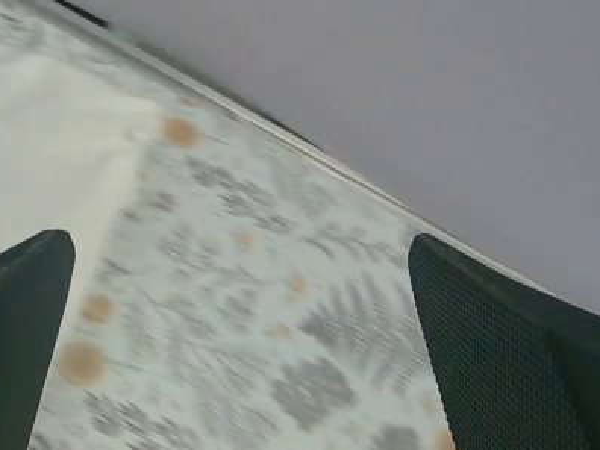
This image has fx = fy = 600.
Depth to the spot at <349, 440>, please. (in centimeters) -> Approximately 48.3 centimeters
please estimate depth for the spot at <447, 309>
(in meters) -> Approximately 0.126 meters
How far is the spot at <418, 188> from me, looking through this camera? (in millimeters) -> Approximately 577 millimeters
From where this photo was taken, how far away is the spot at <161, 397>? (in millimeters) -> Approximately 423 millimeters
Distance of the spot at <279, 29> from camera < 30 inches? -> Yes
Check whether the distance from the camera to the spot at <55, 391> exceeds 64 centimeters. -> No
